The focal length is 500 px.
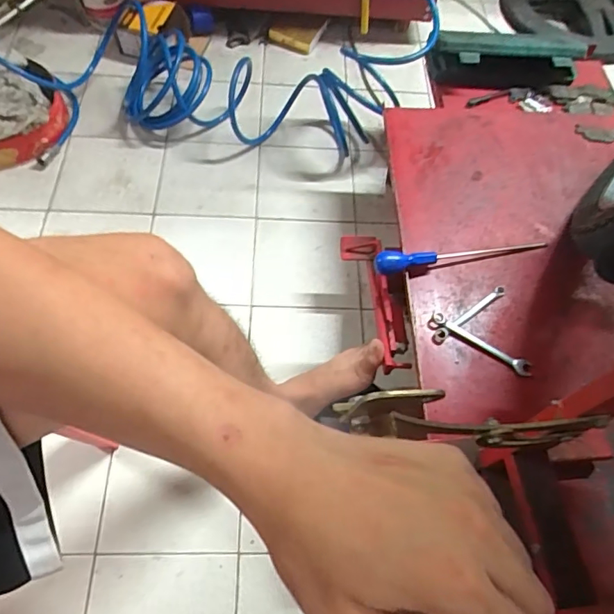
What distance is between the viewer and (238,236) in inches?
37.91

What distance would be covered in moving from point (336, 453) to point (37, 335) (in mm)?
148

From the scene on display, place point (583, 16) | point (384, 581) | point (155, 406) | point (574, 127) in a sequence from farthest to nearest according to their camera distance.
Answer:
point (583, 16) → point (574, 127) → point (155, 406) → point (384, 581)

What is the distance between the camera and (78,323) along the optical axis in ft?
0.773

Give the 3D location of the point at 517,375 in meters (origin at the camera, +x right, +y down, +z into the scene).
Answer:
(0.277, 0.090, 0.657)

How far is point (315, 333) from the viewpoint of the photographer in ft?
2.870

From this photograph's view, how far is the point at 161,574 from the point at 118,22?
1091mm

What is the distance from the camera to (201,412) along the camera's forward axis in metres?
0.224

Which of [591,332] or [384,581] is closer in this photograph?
[384,581]

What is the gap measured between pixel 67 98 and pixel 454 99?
0.789m

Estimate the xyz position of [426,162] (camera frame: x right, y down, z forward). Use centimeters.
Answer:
(19.6, -23.7, 82.1)

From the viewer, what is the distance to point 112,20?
110.6 cm

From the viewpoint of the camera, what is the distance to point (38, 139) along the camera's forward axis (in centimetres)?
97.8

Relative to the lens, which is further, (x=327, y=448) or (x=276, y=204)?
(x=276, y=204)

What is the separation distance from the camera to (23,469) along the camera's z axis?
32.6 centimetres

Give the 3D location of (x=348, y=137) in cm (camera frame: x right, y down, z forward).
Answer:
(8.9, -36.7, 108.0)

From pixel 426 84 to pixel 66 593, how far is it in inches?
43.94

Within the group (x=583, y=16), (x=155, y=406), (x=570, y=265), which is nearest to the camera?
(x=155, y=406)

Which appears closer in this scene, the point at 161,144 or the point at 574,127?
the point at 574,127

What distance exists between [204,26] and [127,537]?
3.583 ft

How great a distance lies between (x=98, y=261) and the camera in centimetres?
30.4

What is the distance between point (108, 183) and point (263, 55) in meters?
0.476

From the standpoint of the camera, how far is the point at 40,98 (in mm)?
1007
